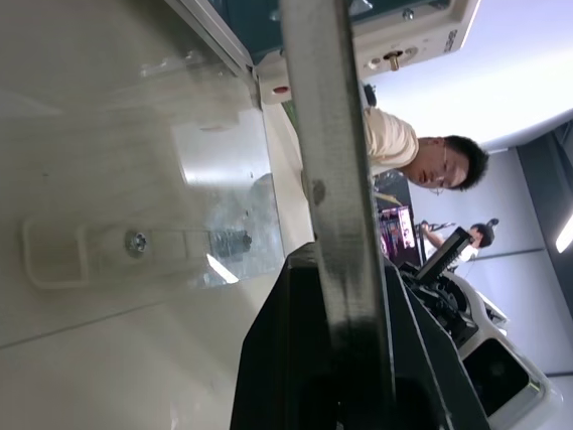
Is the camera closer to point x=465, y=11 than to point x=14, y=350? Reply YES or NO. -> NO
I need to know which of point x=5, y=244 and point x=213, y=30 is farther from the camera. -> point x=213, y=30
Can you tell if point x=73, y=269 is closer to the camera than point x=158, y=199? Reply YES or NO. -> YES
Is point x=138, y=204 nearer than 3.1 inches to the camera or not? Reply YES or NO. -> NO
